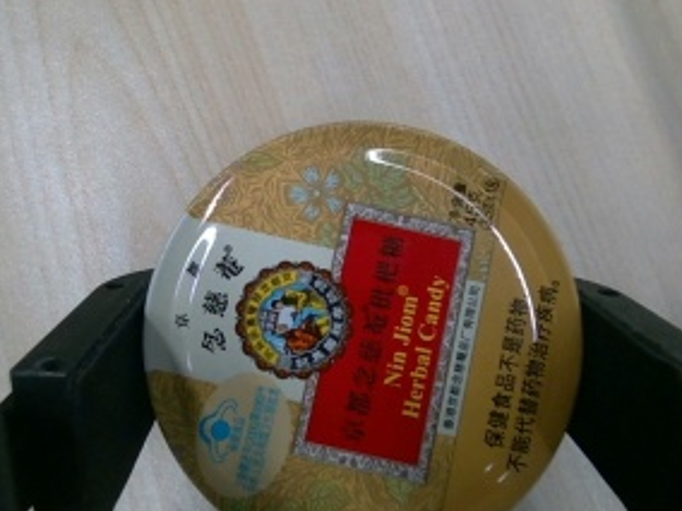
The spot at (464, 176) is how far from the camera? 0.077 m
From the camera, how far is the spot at (483, 272)? 0.076 m
Estimate the distance from the camera to the spot at (181, 128). 0.114 m
Can you estimate how far the spot at (30, 58) is from the spot at (464, 176)? 0.101 m
If I'm looking through this camera, how far away is the spot at (58, 94)? 0.112 m
What's the depth to the spot at (142, 202)? 0.111 m
Compute the norm of the vector from the spot at (58, 94) to the spot at (142, 202). 0.032 m
Quick one: depth of the spot at (611, 329)? 0.078 m
